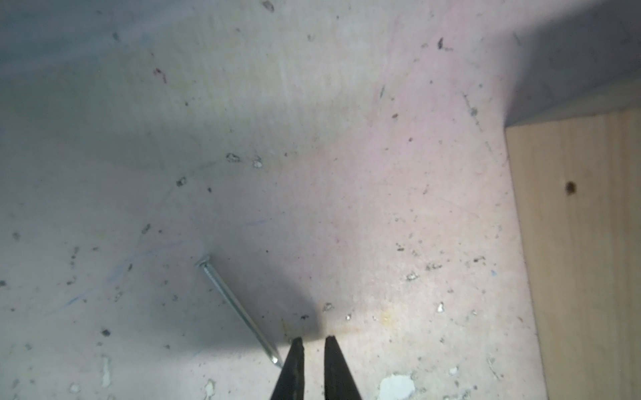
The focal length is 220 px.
From the look of it, point 352,186 is 3.5 in from the camera.
In this image, the depth of point 410,189 is roughly 3.5 in.
In camera coordinates, point 174,277 has a depth of 3.6 in.
The 3D distance between point 162,198 and point 324,263 comes to 2.6 in.
Point 352,186 and point 448,222 are 1.7 in apart.
Point 162,198 lies at roughly 3.3 in from the camera.
